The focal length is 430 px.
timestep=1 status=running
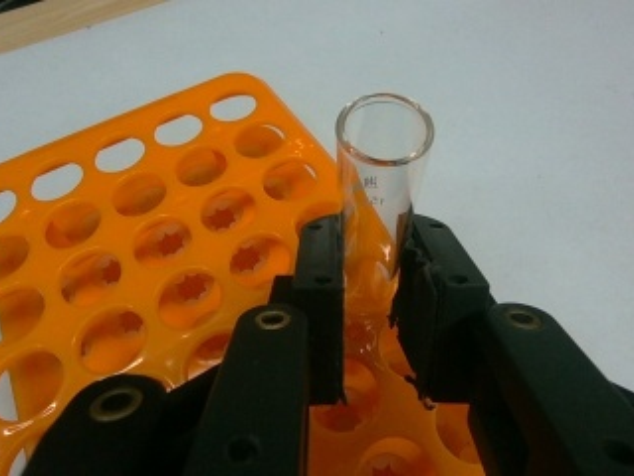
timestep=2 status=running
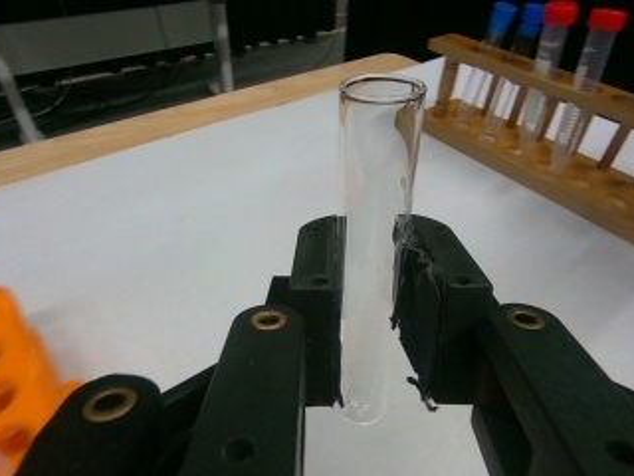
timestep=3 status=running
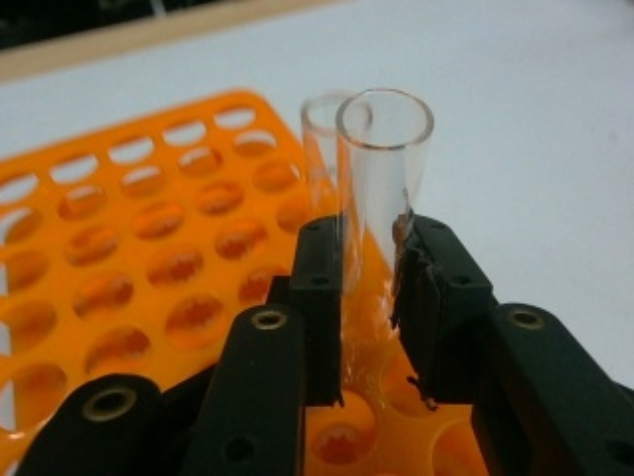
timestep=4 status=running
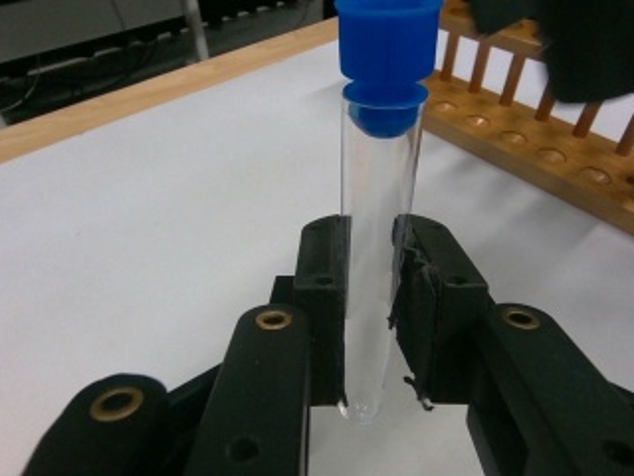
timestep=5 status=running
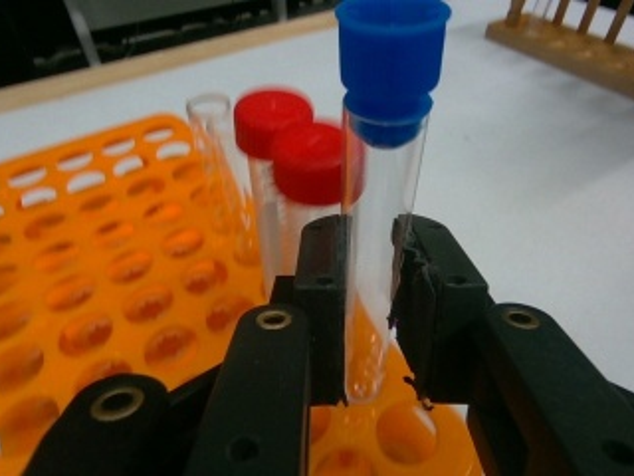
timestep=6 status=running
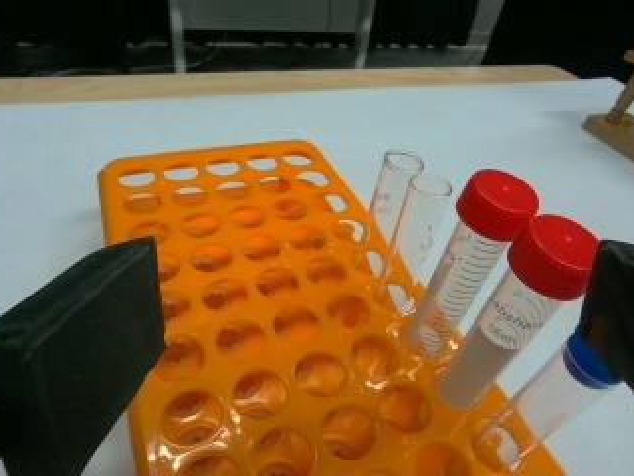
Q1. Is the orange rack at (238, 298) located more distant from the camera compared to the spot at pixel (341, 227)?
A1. No

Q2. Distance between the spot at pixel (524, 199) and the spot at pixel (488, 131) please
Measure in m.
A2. 0.344

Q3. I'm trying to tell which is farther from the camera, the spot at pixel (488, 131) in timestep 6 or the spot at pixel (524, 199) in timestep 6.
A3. spot at pixel (488, 131) in timestep 6

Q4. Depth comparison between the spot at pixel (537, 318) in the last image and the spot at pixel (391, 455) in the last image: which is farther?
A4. spot at pixel (391, 455) in the last image

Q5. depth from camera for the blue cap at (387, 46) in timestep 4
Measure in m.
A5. 0.056

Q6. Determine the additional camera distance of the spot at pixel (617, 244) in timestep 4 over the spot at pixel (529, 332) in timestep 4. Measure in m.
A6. 0.181

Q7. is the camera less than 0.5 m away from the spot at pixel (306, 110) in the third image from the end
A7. Yes

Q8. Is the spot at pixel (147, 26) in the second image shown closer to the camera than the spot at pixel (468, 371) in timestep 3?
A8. No

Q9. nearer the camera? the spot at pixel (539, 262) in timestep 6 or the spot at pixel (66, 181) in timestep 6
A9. spot at pixel (539, 262) in timestep 6

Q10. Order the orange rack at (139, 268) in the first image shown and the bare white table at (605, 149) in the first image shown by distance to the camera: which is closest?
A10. orange rack

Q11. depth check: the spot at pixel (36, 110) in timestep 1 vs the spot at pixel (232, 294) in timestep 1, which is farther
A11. spot at pixel (36, 110) in timestep 1

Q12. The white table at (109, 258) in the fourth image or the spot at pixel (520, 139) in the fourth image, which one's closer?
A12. white table at (109, 258) in the fourth image

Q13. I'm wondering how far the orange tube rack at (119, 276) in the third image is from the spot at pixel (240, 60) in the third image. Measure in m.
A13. 0.224

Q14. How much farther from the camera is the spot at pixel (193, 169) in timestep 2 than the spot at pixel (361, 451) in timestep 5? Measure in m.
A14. 0.237

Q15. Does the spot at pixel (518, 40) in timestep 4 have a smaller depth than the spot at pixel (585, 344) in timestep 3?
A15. No

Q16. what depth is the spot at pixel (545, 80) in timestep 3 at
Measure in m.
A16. 0.284

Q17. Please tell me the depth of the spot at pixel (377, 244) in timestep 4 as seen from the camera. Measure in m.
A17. 0.075

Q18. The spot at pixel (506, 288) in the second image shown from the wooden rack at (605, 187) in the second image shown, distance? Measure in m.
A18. 0.147

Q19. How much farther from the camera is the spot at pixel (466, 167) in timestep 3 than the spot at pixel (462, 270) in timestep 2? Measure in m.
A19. 0.161

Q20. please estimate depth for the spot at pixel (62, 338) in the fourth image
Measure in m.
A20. 0.216

